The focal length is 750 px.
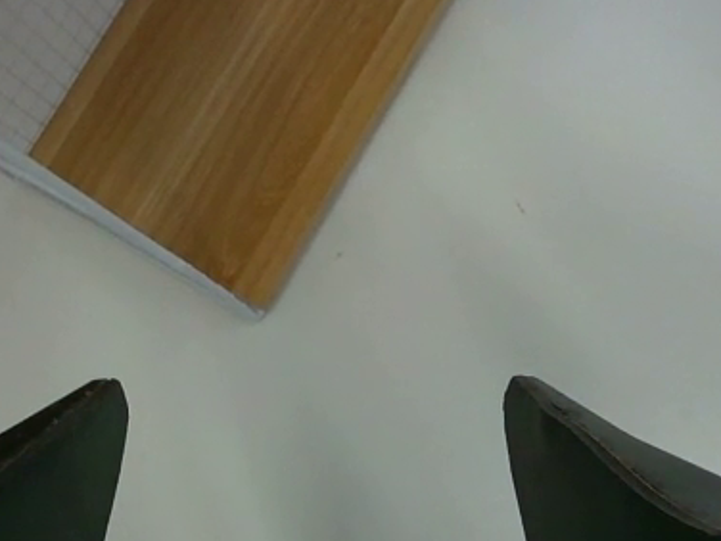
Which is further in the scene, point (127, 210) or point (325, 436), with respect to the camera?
point (127, 210)

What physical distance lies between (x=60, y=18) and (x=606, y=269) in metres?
0.333

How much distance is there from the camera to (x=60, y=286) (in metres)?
0.408

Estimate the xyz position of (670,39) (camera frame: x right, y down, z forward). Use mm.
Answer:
(138, -103, 349)

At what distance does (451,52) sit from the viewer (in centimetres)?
38.1

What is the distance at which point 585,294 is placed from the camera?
32.2cm

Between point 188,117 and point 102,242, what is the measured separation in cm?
8.4

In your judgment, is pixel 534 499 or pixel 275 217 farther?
pixel 275 217

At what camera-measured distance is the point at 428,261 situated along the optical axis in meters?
0.348

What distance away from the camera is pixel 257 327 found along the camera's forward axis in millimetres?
363

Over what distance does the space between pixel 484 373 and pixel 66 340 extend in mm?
225

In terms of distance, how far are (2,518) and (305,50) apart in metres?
0.336

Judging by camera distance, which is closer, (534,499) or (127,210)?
(534,499)

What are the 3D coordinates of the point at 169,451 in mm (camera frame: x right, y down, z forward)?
(-93, 88, 355)

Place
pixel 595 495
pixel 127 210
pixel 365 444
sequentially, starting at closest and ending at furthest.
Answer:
pixel 595 495
pixel 365 444
pixel 127 210

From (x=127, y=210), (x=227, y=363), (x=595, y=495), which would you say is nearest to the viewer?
(x=595, y=495)

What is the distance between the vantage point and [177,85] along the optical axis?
0.412m

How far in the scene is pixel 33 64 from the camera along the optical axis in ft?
1.400

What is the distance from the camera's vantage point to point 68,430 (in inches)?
4.45

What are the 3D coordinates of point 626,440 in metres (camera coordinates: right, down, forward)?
(0.038, 0.024, 0.109)

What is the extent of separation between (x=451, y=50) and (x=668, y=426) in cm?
20.4

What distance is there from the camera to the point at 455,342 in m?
0.332

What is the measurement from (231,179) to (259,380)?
10.3 centimetres
